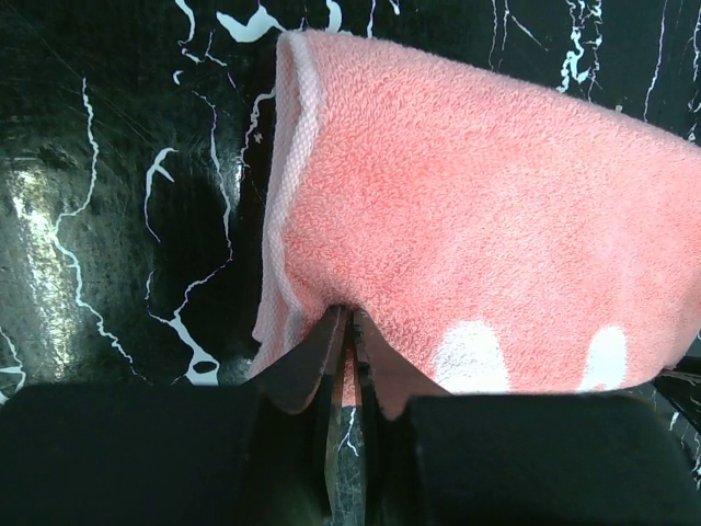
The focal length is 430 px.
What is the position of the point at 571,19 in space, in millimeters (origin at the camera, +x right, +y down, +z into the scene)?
(86, -98, 166)

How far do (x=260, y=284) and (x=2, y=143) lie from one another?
7.7 cm

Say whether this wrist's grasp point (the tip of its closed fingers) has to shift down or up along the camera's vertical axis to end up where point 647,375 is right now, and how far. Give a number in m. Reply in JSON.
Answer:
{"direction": "down", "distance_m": 0.038}

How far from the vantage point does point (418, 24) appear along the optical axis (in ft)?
0.47

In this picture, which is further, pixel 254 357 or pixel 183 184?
pixel 254 357

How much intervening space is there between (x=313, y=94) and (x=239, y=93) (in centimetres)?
2.7

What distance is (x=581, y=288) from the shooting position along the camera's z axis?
18.3 cm

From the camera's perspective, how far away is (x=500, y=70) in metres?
0.16

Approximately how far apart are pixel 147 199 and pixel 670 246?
22.1 centimetres

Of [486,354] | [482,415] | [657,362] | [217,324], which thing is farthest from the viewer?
[657,362]

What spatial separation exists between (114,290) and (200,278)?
0.03 m

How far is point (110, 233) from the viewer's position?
0.12 meters

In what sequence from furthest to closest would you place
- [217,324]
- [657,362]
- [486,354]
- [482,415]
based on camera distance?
[657,362] > [486,354] > [217,324] > [482,415]

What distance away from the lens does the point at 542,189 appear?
0.16m

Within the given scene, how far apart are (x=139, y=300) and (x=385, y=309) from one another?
77 millimetres

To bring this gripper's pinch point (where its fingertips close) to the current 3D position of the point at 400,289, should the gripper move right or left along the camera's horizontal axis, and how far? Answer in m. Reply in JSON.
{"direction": "right", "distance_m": 0.018}

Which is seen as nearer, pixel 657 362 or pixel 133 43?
pixel 133 43

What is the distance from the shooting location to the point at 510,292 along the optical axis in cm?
16.7

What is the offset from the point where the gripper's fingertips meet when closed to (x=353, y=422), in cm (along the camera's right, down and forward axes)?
(0.2, 4.4, 2.5)

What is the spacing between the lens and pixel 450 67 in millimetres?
130

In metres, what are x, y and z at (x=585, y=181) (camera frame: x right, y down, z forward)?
(0.091, -0.033, 0.165)

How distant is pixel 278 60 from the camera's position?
0.12 m

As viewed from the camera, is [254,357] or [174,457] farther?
[254,357]

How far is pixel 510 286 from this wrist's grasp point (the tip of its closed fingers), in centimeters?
6.7

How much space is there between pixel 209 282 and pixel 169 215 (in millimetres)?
24

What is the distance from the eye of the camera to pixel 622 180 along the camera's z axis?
17.1 cm

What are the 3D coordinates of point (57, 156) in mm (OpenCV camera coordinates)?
(-78, -29, 112)
